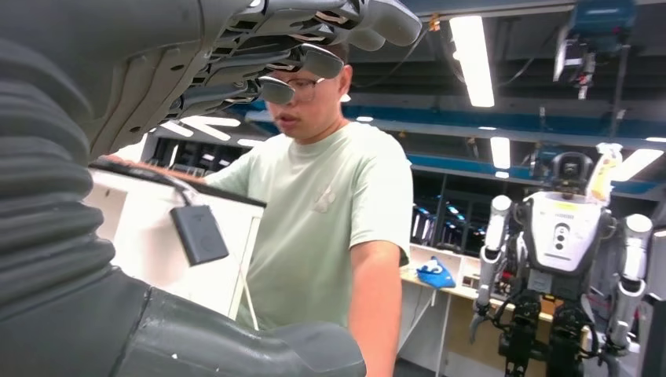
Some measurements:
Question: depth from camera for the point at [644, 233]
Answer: ~140.5 cm

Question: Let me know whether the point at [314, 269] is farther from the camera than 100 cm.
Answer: no

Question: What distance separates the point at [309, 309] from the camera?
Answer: ~68.3 cm

